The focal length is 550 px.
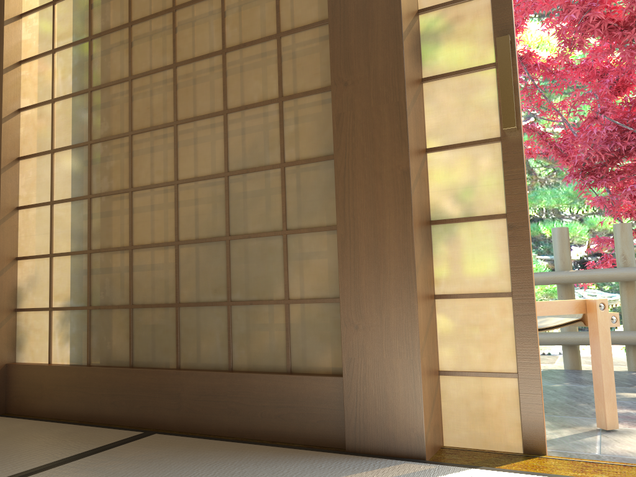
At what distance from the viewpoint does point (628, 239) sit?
3.85 m

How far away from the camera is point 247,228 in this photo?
2.08 metres

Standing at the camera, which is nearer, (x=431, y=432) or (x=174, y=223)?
(x=431, y=432)

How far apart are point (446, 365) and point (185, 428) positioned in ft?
3.33

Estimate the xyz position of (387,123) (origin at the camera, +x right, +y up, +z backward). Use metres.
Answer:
(0.22, 0.37, -1.75)

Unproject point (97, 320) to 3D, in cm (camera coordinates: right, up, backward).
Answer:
(-97, -36, -242)

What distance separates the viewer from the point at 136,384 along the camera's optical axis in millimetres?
2221

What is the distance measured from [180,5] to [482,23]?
1.25 meters

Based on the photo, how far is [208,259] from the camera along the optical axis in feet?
7.08

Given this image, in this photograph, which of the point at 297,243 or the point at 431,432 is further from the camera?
the point at 297,243

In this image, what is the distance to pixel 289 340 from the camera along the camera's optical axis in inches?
77.1

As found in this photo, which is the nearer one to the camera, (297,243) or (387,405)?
(387,405)

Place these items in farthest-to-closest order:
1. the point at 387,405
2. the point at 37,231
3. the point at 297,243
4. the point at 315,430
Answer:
the point at 37,231 > the point at 297,243 > the point at 315,430 > the point at 387,405

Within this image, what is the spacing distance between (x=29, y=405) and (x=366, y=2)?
7.35 feet

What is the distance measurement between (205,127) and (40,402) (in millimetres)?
1451

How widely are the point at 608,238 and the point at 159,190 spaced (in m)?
4.20

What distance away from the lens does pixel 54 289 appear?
8.40 feet

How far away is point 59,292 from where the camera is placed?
2542mm

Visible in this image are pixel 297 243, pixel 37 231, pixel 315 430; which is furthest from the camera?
pixel 37 231

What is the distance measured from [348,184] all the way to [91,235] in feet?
4.31

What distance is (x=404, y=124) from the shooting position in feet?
5.66

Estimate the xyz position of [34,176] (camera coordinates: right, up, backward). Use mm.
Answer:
(-1383, 301, -2687)

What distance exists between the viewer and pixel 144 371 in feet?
7.24
